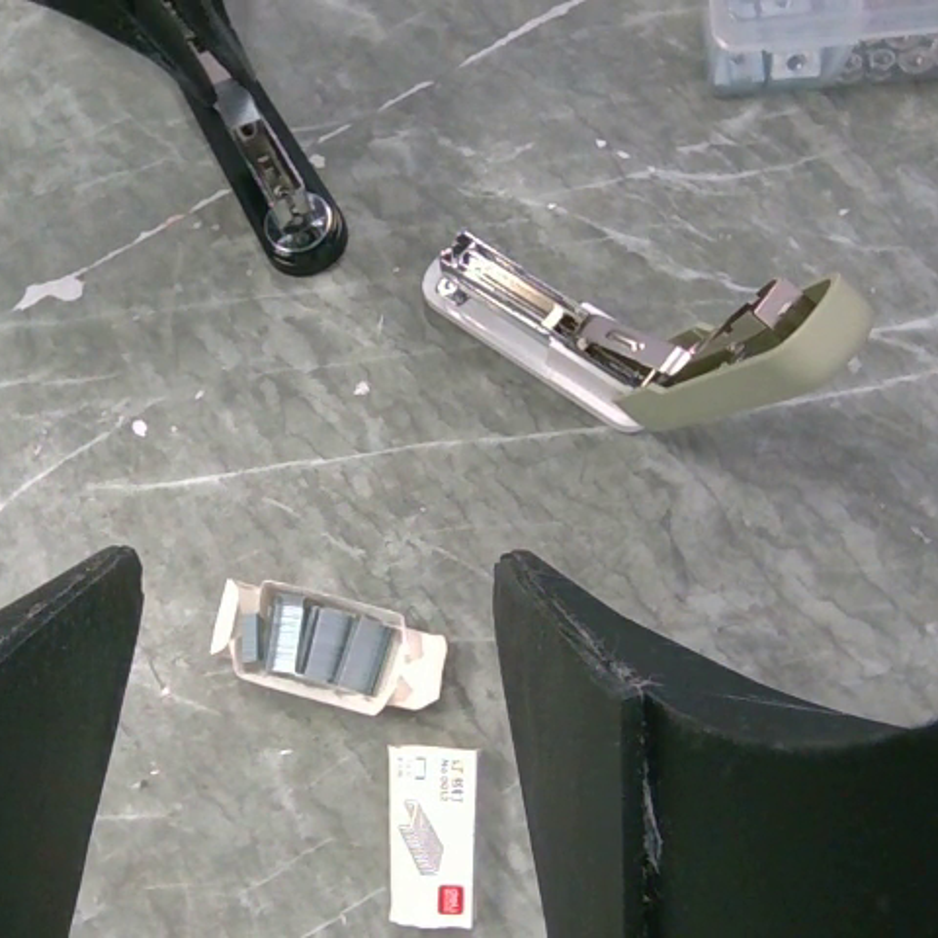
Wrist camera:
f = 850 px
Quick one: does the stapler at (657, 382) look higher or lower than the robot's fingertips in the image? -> higher
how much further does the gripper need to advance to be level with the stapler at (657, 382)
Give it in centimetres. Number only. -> 11.8
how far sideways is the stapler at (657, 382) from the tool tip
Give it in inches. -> 4.2 right
